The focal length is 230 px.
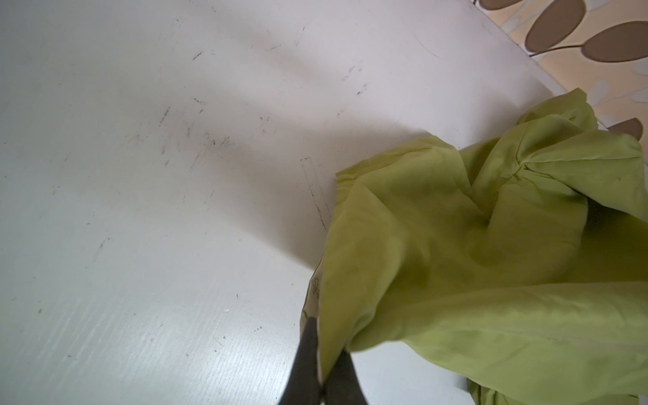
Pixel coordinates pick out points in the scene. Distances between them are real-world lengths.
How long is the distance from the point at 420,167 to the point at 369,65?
15.1 centimetres

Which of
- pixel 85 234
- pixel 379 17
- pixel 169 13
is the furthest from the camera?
pixel 379 17

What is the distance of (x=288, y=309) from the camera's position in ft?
0.738

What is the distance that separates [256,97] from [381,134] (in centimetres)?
15.6

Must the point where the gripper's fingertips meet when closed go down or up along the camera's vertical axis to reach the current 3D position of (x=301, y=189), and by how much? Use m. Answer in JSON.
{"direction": "up", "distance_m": 0.064}

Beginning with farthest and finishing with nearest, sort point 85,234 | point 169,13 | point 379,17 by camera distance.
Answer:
point 379,17 → point 169,13 → point 85,234

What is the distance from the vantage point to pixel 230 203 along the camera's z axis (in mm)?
220

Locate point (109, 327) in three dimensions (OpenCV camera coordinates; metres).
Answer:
(-0.171, 0.093, 0.179)

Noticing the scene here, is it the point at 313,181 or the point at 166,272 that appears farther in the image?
the point at 313,181

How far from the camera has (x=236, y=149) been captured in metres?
0.228

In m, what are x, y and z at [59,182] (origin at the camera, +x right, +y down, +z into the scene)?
(-0.213, -0.015, 0.182)

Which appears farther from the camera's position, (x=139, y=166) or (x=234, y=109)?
(x=234, y=109)

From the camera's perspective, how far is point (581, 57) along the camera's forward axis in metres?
0.429

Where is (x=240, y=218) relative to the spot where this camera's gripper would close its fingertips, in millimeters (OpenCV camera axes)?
(-81, -36, 127)

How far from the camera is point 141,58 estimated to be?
21.4 centimetres

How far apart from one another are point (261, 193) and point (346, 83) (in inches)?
6.74

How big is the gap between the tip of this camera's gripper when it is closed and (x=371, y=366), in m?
0.205

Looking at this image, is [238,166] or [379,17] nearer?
[238,166]

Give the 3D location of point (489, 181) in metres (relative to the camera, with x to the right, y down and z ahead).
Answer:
(0.224, -0.027, 0.305)

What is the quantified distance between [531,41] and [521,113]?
151 millimetres

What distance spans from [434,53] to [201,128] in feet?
1.152

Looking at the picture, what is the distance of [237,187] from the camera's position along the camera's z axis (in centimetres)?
22.4

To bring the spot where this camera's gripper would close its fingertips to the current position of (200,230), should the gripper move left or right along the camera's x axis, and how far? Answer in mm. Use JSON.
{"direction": "left", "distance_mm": 113}

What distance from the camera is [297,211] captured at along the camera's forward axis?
241mm

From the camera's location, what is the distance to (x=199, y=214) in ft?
0.688

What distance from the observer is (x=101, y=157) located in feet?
0.633

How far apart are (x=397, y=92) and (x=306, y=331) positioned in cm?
31.4
